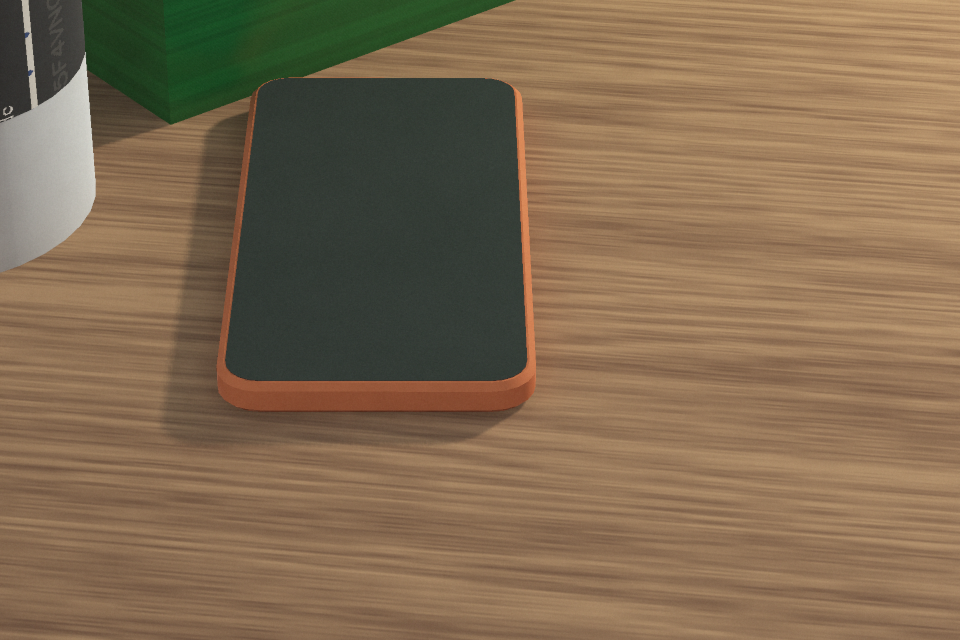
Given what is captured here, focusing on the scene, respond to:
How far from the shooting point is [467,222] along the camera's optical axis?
662 mm

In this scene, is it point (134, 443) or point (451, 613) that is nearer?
point (451, 613)

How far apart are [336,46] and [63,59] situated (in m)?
0.116

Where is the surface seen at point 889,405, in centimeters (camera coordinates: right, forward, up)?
(9.2, 61.1, -1.9)

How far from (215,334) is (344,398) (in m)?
0.046

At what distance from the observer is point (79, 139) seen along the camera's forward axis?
26.23 inches

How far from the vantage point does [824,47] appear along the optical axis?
0.761 metres

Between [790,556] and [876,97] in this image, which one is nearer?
[790,556]

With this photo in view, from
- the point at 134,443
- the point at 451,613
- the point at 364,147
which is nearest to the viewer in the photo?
the point at 451,613

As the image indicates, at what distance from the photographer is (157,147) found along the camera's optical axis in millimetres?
709

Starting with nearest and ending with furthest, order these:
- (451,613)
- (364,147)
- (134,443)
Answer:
(451,613), (134,443), (364,147)

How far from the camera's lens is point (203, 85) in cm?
72.1

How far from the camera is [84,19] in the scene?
0.737m

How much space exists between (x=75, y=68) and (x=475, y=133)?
0.107 meters

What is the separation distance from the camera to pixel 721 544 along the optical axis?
1.861 ft

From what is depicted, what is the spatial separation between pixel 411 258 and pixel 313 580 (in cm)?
11.5

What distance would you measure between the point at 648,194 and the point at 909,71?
0.103m

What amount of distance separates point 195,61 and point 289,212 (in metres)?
0.072

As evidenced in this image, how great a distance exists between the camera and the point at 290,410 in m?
0.605

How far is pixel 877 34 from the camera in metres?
0.768

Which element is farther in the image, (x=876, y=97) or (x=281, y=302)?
(x=876, y=97)

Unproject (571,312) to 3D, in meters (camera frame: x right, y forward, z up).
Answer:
(0.022, 0.643, 0.002)

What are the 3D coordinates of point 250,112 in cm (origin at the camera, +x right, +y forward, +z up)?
(-6.0, 71.1, 5.4)
